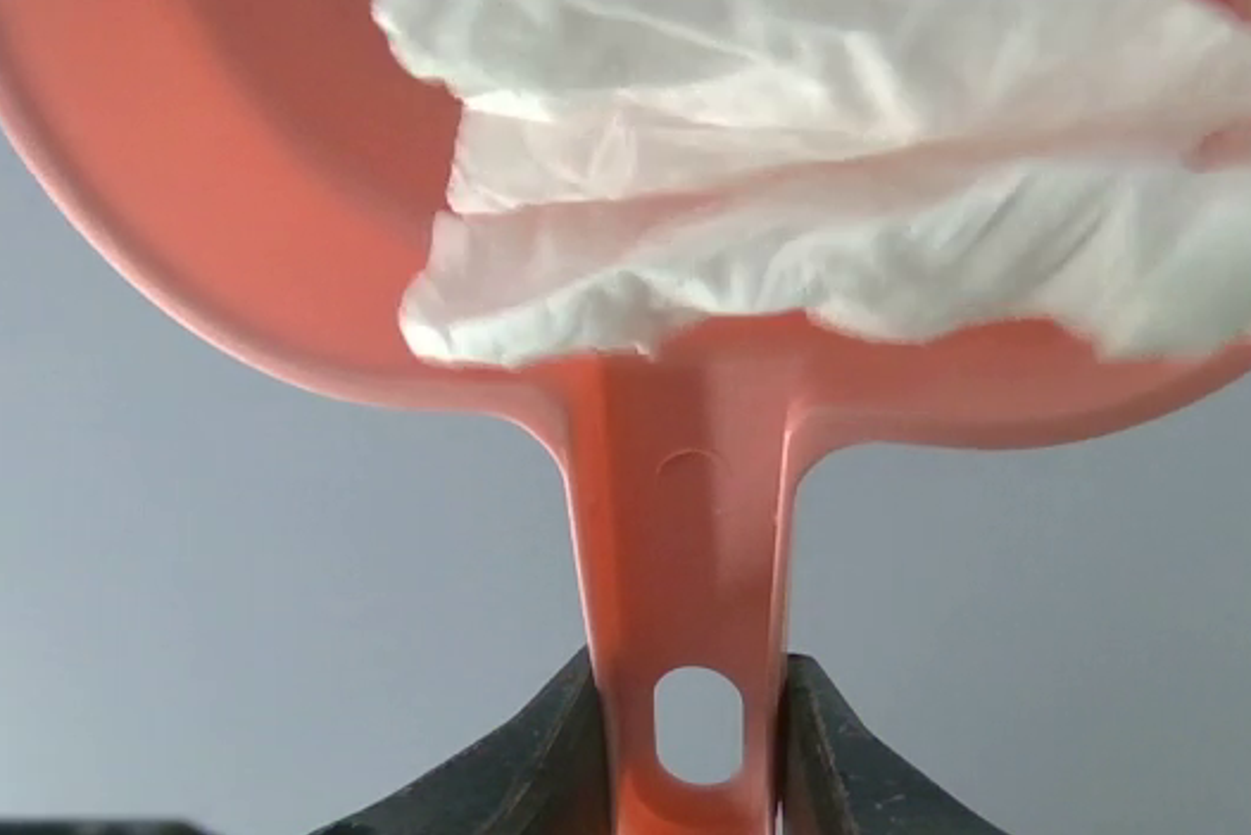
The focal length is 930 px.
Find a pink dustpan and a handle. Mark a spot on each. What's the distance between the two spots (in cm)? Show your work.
Pink dustpan: at (234, 136), depth ≈ 10.0 cm
Handle: at (679, 472), depth ≈ 10.8 cm
Difference in the image plane ≈ 6.0 cm
Depth difference = 10.8 - 10.0 = 0.8 cm
Straight-line distance = √(difference in the image plane² + depth difference²) = √(6.0² + 0.8²) = 6.1 cm
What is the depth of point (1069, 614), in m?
0.406
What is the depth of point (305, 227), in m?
0.102
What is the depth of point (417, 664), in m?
0.410
